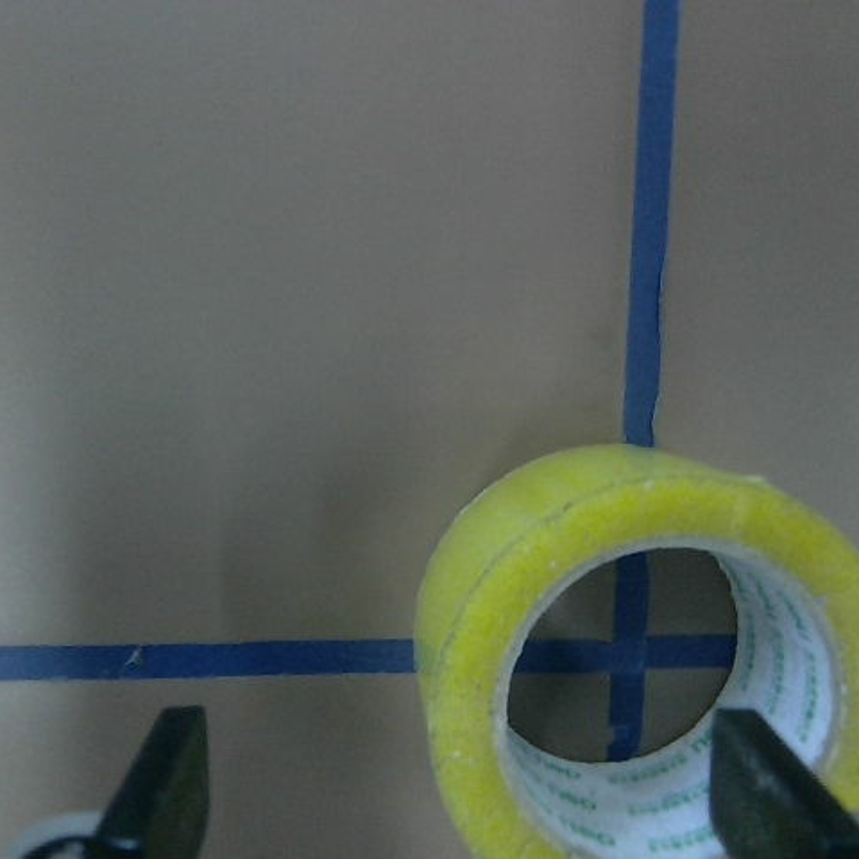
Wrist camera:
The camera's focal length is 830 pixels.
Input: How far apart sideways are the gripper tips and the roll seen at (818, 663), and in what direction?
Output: right 3.6 in
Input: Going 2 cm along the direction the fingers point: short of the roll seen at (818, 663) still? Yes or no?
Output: yes
